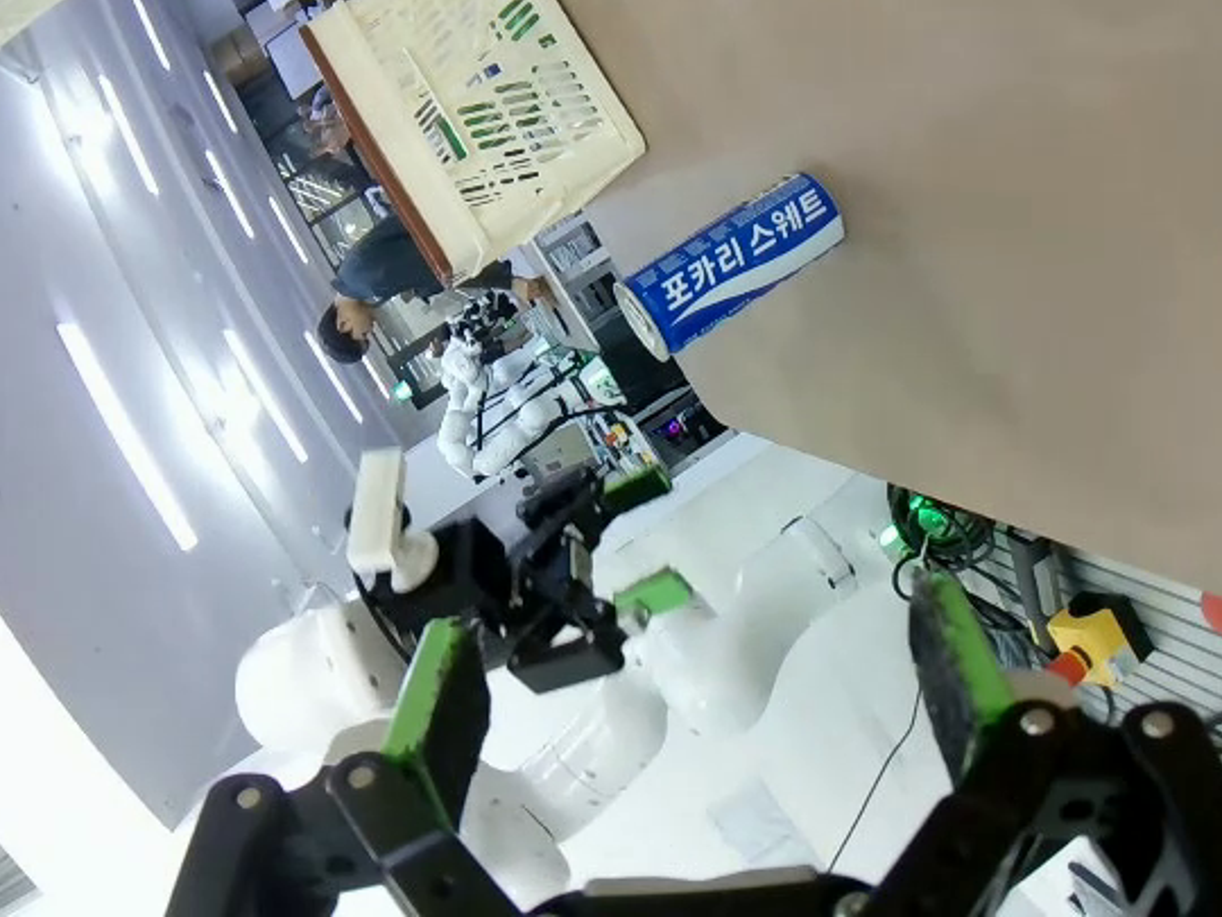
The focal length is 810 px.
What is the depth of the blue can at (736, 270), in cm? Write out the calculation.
Real size ≈ 4.8 cm
Edge pixels: (708, 227), (754, 297)
Size in pixels = √((754 − 708)² + (297 − 227)²) = 84 px
Depth = focal length × real size ÷ size in pixels = 810 × 4.8 ÷ 84 = 46.3 cm
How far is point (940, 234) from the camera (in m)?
0.396
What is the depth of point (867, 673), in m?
2.228
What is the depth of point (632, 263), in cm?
101.0
